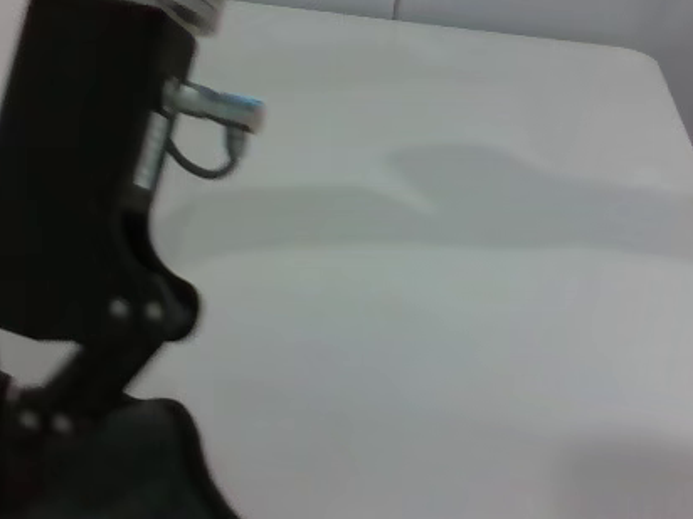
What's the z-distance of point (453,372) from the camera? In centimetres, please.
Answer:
42.8cm
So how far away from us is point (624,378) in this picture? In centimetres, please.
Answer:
44.0cm
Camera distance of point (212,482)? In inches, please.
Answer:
13.3in
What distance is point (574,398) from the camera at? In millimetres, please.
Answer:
422mm
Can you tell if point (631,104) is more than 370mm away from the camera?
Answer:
Yes
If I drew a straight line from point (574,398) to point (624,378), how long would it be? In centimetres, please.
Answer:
3.1cm
